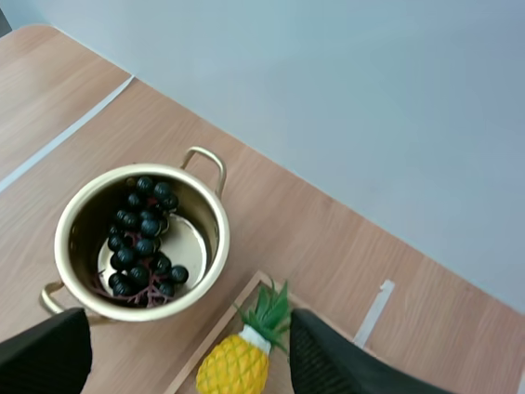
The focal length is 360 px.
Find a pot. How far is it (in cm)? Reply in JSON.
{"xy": [195, 243], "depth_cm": 41.0}
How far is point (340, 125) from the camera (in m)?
0.36
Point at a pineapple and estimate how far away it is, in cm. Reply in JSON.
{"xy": [232, 372], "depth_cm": 29.8}
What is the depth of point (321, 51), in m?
0.31
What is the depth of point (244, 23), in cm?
34.2
